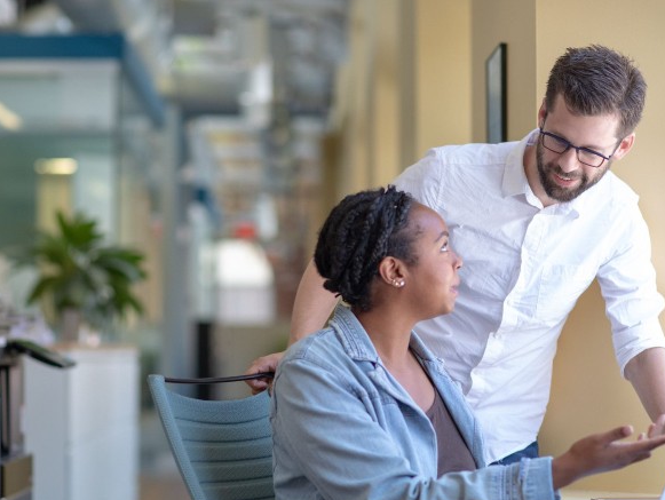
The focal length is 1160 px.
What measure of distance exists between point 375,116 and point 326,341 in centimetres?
682

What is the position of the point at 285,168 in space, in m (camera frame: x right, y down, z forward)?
(-0.78, -1.34, 19.20)

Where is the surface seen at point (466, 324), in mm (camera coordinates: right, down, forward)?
(323, 180, 2791)

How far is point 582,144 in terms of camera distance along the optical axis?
2.46 meters

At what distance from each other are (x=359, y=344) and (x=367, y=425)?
0.20 meters

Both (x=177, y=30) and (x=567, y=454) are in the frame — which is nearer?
(x=567, y=454)

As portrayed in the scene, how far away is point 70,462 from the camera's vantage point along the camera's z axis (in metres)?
5.24

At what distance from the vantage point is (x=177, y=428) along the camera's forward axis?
2370 mm

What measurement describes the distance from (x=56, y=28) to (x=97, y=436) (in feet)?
26.9

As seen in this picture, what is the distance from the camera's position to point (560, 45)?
3219mm

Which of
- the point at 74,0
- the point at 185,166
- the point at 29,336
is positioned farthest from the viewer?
the point at 185,166

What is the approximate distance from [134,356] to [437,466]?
4.86m

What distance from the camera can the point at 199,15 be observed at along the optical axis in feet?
37.2

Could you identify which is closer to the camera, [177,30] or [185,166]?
[177,30]

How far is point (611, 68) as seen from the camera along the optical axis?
8.05 feet

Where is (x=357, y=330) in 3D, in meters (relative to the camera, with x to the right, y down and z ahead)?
(0.05, 0.15, 2.19)

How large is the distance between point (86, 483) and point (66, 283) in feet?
5.50

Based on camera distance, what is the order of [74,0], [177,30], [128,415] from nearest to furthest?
1. [128,415]
2. [74,0]
3. [177,30]

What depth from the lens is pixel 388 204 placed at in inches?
86.1

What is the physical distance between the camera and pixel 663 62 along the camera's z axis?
123 inches

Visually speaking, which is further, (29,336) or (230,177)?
(230,177)

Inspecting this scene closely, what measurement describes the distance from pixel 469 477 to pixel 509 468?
0.07 metres

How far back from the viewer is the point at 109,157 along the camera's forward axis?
10076 mm
